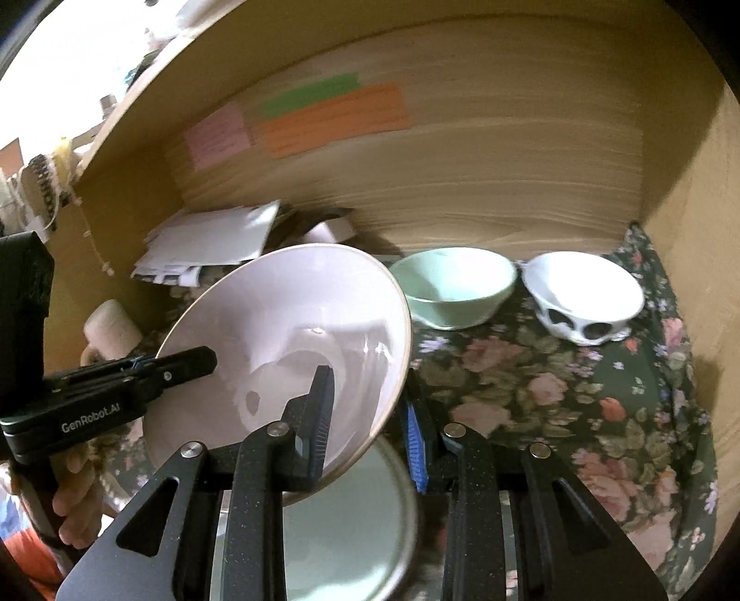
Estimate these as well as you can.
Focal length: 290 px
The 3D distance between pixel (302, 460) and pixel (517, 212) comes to 0.37m.
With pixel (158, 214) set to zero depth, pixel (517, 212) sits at -0.11m.
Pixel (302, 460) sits 0.07m from the camera.
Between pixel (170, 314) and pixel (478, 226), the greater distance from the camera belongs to pixel (170, 314).
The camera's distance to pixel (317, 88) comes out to 0.29m.
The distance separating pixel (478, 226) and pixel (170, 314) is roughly 0.51m.
